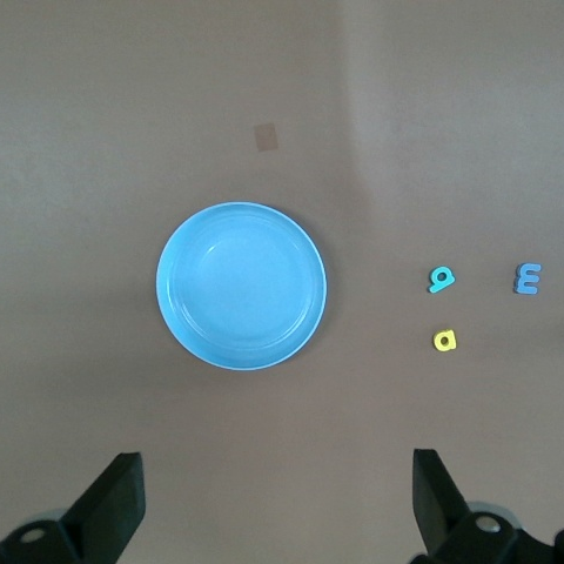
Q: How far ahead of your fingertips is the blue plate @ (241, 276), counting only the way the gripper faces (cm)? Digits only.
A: 38.7
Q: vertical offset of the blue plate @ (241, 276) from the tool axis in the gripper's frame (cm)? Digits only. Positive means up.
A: 4.1
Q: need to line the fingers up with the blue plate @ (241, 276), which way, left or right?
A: left
